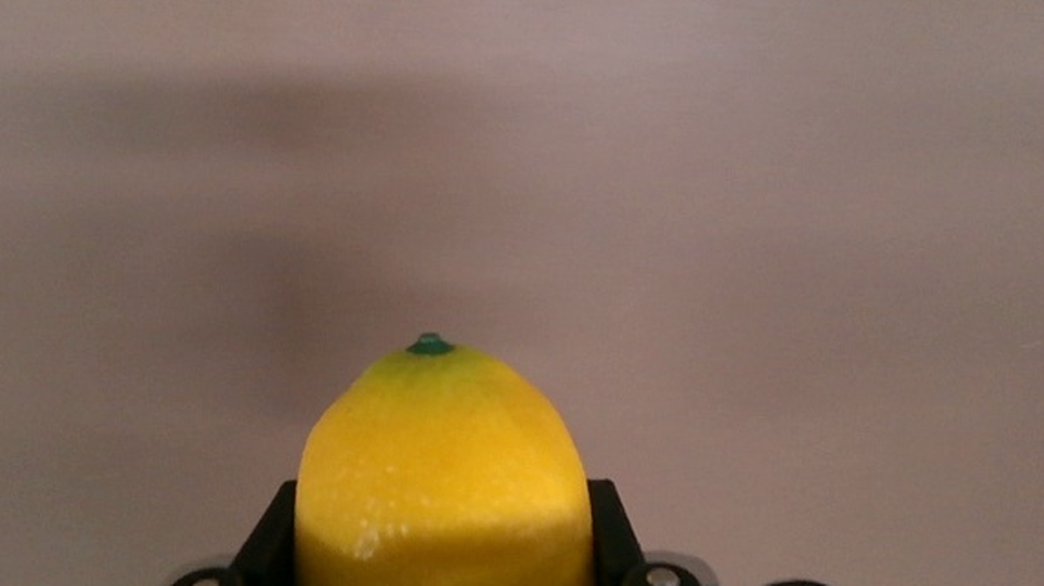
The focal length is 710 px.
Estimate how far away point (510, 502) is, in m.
0.117
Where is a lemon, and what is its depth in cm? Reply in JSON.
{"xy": [444, 519], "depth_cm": 11.3}
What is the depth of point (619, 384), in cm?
32.8
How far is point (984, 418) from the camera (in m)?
0.343
